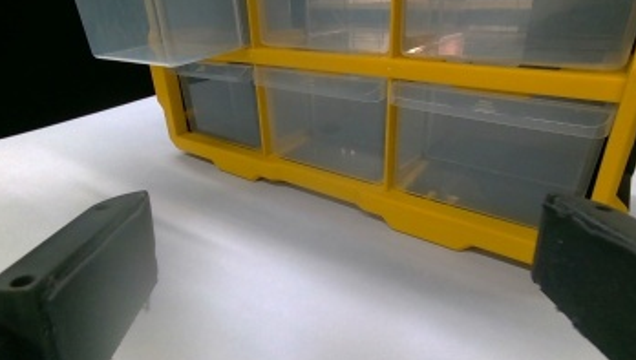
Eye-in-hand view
Q: camera to the spot at (611,4) distance pls
Answer in cm. Use a full sentence.
A: The photo places the spot at (611,4) at a depth of 18 centimeters.
Q: How far apart, point to point, are the spot at (611,4) and the spot at (258,158), in cm? Use a full sentence.
A: The straight-line distance between the spot at (611,4) and the spot at (258,158) is 26 centimeters.
Q: Check whether the distance from the camera to the spot at (148,326) is below 10 centimeters. Write 1 for yes and 0 for no.
A: 0
